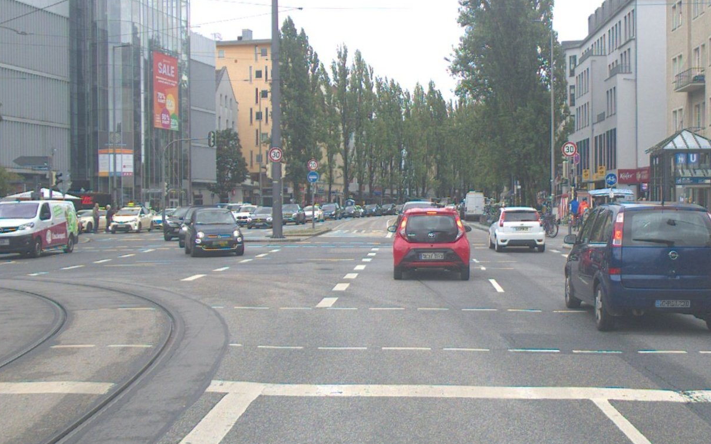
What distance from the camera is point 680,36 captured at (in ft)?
230

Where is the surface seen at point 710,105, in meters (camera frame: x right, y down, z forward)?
(24.29, -7.61, 63.42)

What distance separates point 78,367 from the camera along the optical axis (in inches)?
366

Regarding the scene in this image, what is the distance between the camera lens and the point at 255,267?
24846 millimetres

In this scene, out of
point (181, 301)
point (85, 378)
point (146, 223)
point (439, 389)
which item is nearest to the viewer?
point (439, 389)

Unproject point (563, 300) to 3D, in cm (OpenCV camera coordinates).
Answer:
(347, 125, 1571)

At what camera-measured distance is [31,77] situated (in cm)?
8146

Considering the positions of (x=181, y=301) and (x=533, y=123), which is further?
(x=533, y=123)

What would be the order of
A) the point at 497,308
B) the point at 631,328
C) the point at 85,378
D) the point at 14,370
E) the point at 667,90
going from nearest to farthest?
the point at 85,378, the point at 14,370, the point at 631,328, the point at 497,308, the point at 667,90

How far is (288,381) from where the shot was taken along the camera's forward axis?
333 inches

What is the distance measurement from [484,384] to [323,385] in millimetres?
1396

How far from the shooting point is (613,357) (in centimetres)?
988

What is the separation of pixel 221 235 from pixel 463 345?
808 inches

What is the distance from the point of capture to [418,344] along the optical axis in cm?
1082

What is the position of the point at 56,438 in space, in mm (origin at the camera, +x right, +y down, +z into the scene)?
(-1975, 1369, 6501)

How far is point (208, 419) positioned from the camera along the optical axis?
683 cm

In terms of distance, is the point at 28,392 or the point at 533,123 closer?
the point at 28,392

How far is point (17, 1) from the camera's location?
79497mm

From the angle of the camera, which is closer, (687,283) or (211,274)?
(687,283)

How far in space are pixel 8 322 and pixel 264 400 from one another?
6.80 meters

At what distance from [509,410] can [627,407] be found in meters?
0.93

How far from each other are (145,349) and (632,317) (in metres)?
6.86

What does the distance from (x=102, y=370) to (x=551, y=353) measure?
4588 millimetres
